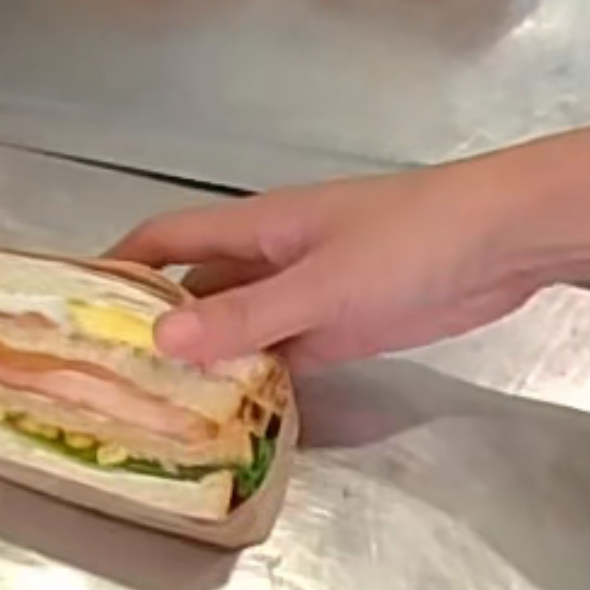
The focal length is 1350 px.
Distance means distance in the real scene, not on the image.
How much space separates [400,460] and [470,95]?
172mm

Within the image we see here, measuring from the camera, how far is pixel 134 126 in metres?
0.557

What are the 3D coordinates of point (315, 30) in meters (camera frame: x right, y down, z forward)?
(0.009, -0.118, 0.603)

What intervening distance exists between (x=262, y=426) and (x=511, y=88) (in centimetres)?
23.4

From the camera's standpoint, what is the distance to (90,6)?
595 millimetres

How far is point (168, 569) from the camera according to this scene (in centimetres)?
47.7

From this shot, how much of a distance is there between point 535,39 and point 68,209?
22.0 cm

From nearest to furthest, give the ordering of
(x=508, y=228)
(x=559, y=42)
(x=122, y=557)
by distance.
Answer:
(x=508, y=228) → (x=122, y=557) → (x=559, y=42)

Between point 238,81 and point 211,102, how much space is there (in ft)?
0.057

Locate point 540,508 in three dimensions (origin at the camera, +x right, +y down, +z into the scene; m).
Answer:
(0.090, 0.079, 0.507)

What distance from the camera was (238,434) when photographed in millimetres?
429

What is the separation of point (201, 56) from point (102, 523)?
0.216 metres

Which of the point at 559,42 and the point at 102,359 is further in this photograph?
the point at 559,42

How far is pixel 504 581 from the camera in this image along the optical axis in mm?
497

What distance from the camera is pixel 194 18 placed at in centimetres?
60.1

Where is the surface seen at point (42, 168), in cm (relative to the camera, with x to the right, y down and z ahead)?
(-10.5, -5.3, 55.5)

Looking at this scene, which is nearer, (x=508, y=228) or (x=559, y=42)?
(x=508, y=228)

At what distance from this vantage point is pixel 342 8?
2.009 feet

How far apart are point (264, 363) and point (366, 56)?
20.8cm

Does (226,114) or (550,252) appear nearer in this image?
(550,252)

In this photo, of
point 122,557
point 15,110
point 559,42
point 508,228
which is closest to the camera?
point 508,228

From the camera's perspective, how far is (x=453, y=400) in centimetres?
51.6

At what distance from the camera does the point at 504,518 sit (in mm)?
504
